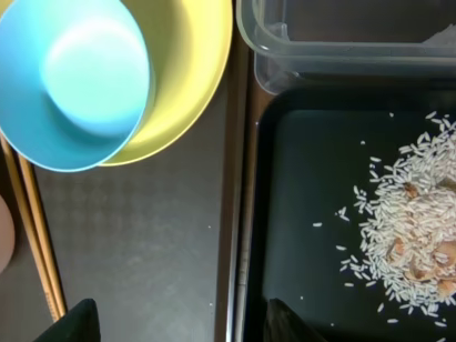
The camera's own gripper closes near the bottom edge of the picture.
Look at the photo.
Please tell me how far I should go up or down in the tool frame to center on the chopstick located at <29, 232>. Go 3.4in down.
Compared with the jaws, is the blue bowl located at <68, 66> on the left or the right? Should be left.
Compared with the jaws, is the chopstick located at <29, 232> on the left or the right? Should be left.
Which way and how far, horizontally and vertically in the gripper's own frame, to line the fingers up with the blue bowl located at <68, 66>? Move 3.4in left and 1.9in up.
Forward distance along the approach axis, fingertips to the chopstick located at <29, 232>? Approx. 7.8in.
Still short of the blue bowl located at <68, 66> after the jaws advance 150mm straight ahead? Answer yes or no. Yes
